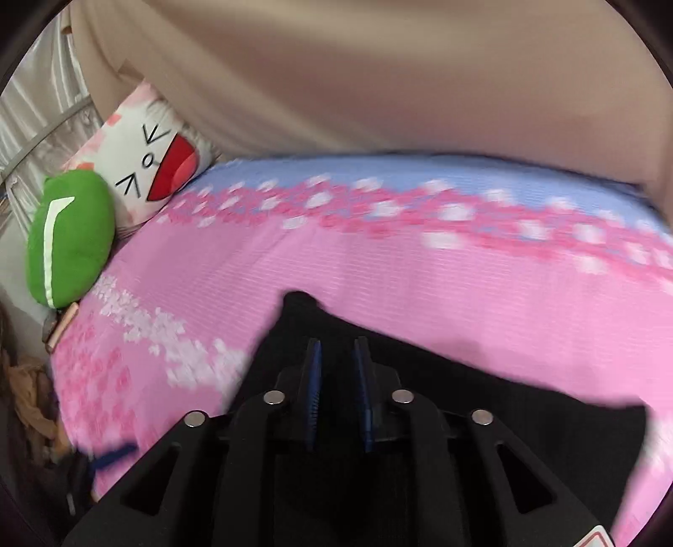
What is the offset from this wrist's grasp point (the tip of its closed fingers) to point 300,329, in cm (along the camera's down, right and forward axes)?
(0.2, -3.1, 7.6)

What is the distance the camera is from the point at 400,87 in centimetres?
24.1

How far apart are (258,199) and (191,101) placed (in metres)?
0.27

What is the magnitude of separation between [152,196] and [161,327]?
43.4 centimetres

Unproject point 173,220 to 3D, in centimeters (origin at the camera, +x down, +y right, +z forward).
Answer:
(-11.7, -31.4, 41.4)

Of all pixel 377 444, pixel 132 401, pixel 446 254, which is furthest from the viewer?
pixel 446 254

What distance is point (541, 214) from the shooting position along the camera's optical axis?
0.764 ft

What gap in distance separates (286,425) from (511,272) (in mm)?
245

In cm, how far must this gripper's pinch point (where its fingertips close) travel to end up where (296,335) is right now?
8.0

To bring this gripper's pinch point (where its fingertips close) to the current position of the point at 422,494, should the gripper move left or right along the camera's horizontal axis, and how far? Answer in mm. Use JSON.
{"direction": "right", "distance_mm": 18}

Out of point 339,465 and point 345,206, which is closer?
point 339,465

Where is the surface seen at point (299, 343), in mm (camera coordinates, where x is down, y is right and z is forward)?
(47, -30, 194)

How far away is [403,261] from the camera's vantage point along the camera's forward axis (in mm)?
266

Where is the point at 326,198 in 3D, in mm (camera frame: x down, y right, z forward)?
(-119, -18, 360)

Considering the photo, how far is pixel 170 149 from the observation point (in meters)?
0.45

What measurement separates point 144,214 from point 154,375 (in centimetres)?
42.7

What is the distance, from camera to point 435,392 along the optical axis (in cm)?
14.4

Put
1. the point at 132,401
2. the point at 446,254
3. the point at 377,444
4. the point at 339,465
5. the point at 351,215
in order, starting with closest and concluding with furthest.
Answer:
the point at 377,444, the point at 339,465, the point at 132,401, the point at 446,254, the point at 351,215

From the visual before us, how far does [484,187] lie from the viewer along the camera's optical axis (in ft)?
0.92

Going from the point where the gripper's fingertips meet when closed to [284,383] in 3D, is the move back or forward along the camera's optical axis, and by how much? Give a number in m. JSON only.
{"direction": "back", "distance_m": 0.040}

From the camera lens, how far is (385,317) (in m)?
0.22

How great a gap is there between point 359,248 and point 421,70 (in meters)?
0.23

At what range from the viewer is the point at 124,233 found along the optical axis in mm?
437

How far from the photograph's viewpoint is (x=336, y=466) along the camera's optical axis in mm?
121

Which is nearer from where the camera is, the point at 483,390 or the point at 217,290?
the point at 483,390

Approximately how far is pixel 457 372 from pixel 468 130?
1.006 ft

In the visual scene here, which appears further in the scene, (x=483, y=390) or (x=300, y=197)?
(x=300, y=197)
